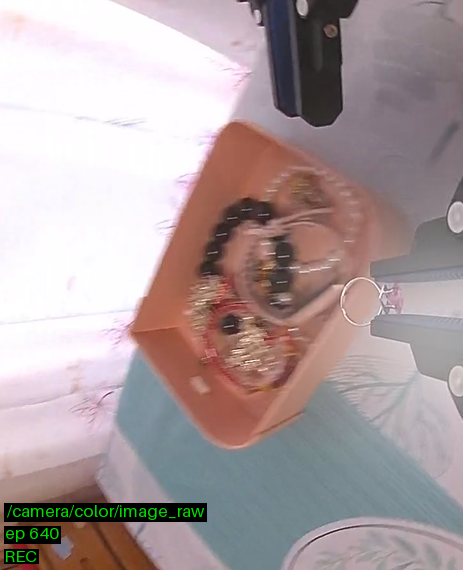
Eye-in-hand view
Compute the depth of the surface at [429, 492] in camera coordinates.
Seen from the camera, the surface at [429, 492] lies at a depth of 7.5 in.
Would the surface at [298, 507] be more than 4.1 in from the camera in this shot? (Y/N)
Y
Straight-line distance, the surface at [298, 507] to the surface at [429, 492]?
The segment joining the surface at [298, 507] and the surface at [429, 492] has a length of 4.1 in.
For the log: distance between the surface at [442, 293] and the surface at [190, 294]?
The distance separating the surface at [442, 293] and the surface at [190, 294] is roughly 7.6 in.
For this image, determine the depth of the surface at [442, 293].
Looking through the camera, the surface at [442, 293] is about 7.5 in away.
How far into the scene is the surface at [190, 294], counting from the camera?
The surface at [190, 294] is at a depth of 12.5 in.
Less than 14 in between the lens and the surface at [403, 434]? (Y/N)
Y
